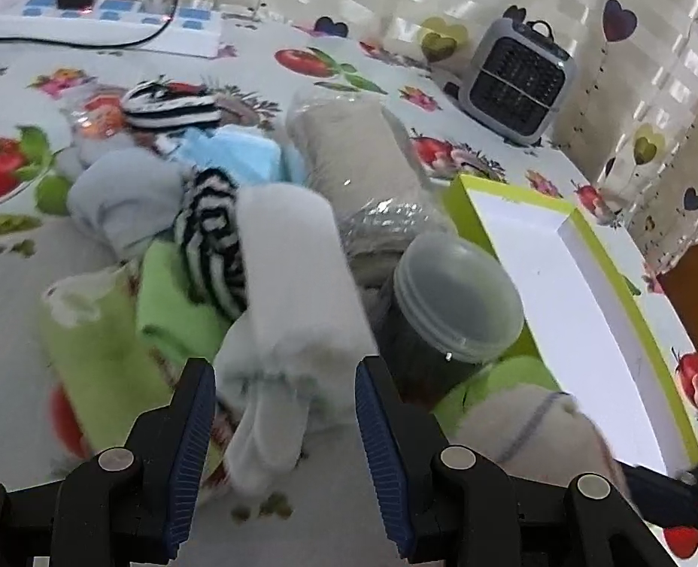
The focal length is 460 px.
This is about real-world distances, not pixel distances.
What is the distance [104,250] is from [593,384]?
335 millimetres

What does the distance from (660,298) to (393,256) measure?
0.369 m

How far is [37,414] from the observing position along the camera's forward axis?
6.19 inches

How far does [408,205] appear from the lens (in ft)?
0.772

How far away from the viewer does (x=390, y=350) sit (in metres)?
0.224

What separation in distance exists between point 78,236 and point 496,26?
486mm

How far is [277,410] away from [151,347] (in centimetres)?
5.4

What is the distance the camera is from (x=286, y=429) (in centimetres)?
15.9

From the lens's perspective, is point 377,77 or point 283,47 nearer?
point 283,47

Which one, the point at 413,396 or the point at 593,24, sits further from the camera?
the point at 593,24

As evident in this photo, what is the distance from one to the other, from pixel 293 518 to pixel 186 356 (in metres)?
0.085

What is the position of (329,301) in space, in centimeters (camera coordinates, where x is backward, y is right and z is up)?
(-15.9, -0.7, -0.6)

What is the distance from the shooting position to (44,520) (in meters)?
0.061

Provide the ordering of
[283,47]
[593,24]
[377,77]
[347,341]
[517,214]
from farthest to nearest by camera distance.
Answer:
1. [593,24]
2. [377,77]
3. [283,47]
4. [517,214]
5. [347,341]

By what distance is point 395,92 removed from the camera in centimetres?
49.7

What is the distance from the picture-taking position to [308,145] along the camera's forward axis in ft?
0.883

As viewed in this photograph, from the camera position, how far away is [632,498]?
13.8 cm

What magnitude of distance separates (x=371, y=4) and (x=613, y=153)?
1.389 ft

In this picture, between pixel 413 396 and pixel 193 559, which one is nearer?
pixel 193 559

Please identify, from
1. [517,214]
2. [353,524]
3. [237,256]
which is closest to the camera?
[353,524]

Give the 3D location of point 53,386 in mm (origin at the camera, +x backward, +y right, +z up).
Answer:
(-168, -126, -47)

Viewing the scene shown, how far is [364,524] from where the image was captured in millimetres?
187

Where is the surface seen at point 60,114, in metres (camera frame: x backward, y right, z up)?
(-0.271, -0.206, 0.121)
